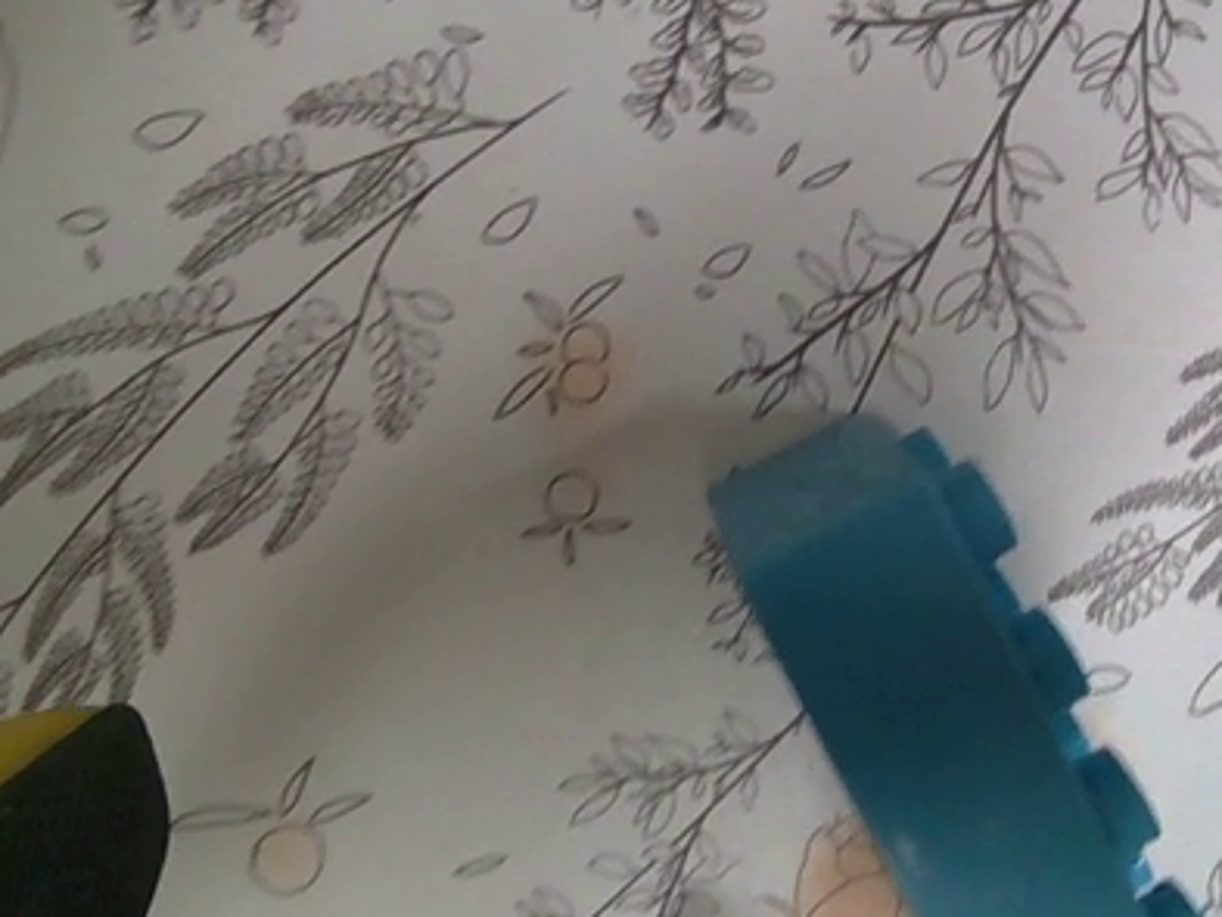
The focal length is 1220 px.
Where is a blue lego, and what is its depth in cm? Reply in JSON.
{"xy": [865, 545], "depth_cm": 10.3}
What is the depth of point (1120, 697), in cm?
13.9
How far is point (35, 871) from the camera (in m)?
0.078
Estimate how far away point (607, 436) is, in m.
0.133
